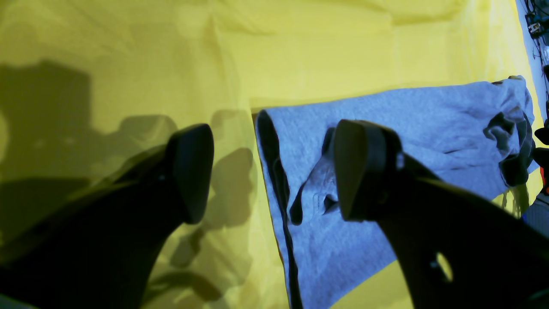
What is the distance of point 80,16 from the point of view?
14.6 cm

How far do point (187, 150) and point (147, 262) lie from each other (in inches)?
1.48

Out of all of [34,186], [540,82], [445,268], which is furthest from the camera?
[540,82]

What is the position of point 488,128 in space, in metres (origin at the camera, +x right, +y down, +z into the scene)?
(0.344, -0.047, 0.379)

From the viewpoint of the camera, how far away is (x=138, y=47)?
0.523 ft

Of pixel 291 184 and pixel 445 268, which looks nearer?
pixel 445 268

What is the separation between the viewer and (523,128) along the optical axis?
43.3 centimetres

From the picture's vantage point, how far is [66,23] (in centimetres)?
14.3

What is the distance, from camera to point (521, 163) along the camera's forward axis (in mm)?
423

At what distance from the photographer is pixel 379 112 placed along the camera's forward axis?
0.878 feet

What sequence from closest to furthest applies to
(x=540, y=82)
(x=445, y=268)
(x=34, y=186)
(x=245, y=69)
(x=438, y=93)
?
(x=445, y=268) → (x=34, y=186) → (x=245, y=69) → (x=438, y=93) → (x=540, y=82)

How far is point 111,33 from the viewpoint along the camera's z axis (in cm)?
15.3

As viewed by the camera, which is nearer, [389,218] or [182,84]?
[389,218]

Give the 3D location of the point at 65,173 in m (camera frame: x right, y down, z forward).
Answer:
(-0.128, 0.010, 0.138)

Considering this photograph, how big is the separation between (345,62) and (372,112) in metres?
0.064

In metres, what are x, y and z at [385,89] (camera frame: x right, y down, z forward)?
(0.126, -0.080, 0.276)

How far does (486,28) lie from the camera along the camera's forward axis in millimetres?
419

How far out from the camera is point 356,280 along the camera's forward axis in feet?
0.754

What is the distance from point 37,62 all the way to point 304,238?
220 mm

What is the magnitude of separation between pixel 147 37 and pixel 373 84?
22.5cm

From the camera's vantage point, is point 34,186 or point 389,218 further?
point 34,186

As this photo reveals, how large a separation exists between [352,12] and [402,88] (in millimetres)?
111

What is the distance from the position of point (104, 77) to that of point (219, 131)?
0.080m
